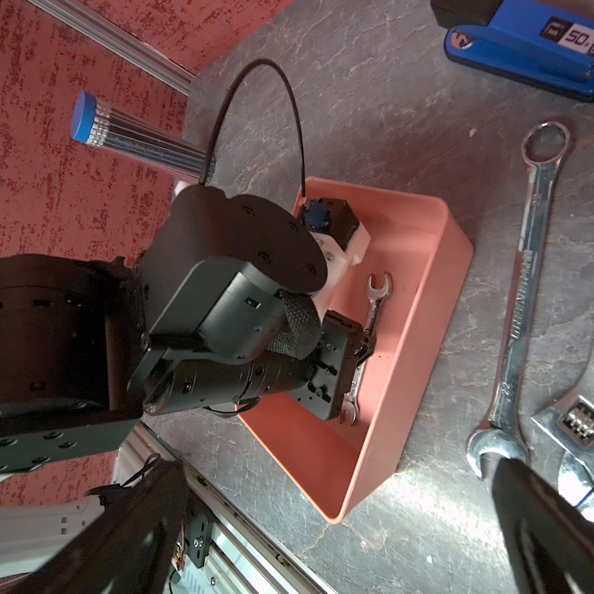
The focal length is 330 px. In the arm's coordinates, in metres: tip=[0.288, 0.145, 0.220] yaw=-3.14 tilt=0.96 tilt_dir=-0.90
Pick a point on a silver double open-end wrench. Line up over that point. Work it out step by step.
Silver double open-end wrench: pixel (496, 438)
Going straight down, the gripper lands at: (521, 418)
Offset right in the picture ≈ -0.018 m
Offset up in the picture ≈ -0.014 m
Picture right, in the arm's axes = (cos(yaw), sin(yaw)) = (cos(-3.14), sin(-3.14)) = (-1.000, -0.002)
Picture up, in the arm's axes = (-sin(yaw), cos(yaw)) = (0.002, -1.000)
Move = offset right × picture right + offset up × picture up = -0.018 × (-1.000, -0.002) + (-0.014) × (0.002, -1.000) = (0.018, 0.014) m
Target = tip + move = (0.288, 0.145) + (0.018, 0.014) = (0.306, 0.159) m
Distance to move = √(0.018² + 0.014²) = 0.023 m
Already lined up (within 0.02 m)? 0.023 ≥ 0.02, so no
